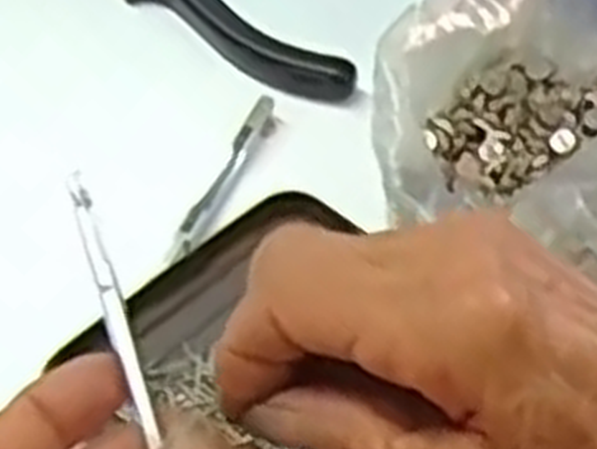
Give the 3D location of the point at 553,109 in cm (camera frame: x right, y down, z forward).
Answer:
(7.9, -3.6, 39.2)

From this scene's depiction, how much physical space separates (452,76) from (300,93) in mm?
51

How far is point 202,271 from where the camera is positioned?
37.2 centimetres

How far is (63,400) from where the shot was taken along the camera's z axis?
27.7 centimetres

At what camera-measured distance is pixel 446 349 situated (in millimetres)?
237

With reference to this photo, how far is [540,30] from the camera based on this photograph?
40.5 cm

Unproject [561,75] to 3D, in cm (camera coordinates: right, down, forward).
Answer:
(8.3, -4.7, 40.0)

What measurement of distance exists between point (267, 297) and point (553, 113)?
0.166 metres

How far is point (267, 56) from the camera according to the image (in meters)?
0.425

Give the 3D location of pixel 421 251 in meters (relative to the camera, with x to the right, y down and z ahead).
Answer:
(0.024, 0.005, 0.250)

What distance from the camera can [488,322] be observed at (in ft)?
0.771

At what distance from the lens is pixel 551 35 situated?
1.326ft

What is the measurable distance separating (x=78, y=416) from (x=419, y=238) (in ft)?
0.277

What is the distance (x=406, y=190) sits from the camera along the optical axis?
0.344 meters

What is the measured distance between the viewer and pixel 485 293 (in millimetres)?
237
